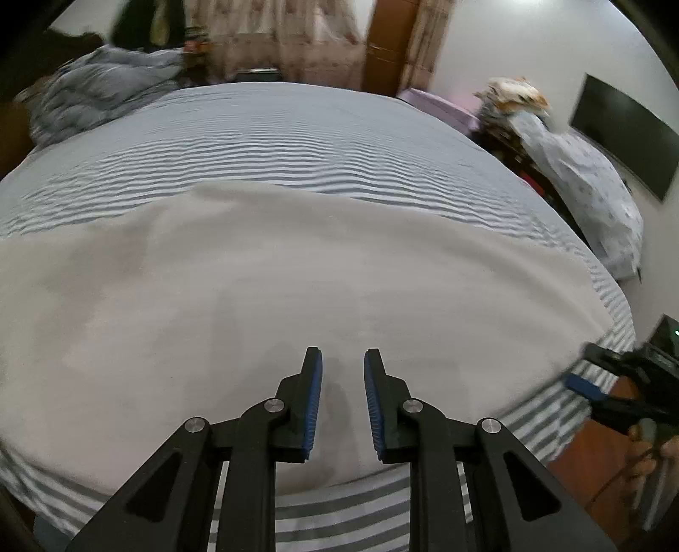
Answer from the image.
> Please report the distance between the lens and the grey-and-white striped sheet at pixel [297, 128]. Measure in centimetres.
The depth is 43.5 cm.
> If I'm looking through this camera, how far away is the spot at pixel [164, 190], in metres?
Somewhere near 0.234 m.
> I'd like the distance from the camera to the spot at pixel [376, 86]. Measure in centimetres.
268.9 cm.
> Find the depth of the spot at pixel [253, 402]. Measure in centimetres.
12.6 cm, roughly.
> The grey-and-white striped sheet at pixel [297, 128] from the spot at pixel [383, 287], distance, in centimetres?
Estimated: 40.8 cm.
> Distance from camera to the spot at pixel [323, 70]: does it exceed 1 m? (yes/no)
Yes
